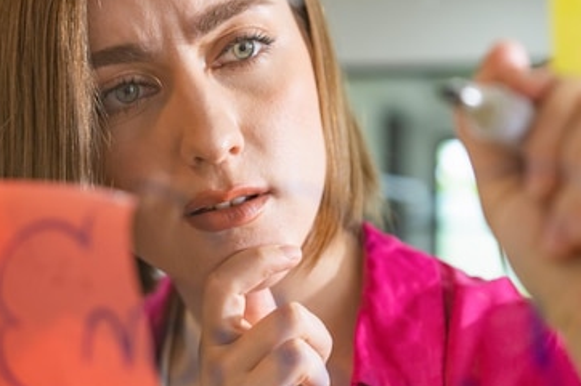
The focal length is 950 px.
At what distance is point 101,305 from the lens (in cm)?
47

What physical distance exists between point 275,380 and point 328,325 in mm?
41

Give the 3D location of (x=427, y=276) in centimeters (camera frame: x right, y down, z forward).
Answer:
(7, 4, 50)

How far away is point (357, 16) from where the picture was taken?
19.2 inches

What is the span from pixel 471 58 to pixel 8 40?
0.77 ft

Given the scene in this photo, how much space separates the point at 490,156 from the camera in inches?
16.6

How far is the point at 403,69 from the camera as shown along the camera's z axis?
1.59 ft

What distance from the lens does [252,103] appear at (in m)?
0.47

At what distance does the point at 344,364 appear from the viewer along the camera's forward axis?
19.4 inches

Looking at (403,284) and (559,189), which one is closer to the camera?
(559,189)

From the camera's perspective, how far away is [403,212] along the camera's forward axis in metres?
0.50

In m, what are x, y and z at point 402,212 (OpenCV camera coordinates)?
(0.06, 0.01, 0.50)

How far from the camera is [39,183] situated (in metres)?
0.48

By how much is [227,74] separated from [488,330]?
184 mm

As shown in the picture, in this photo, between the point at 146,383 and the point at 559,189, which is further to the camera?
the point at 146,383

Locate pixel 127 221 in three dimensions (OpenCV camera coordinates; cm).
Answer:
(-8, 1, 47)

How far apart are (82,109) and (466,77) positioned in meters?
0.19

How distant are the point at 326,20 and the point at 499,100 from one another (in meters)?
0.12

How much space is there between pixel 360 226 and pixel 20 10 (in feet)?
0.69

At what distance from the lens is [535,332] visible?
0.46 m

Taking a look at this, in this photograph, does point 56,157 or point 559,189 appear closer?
point 559,189
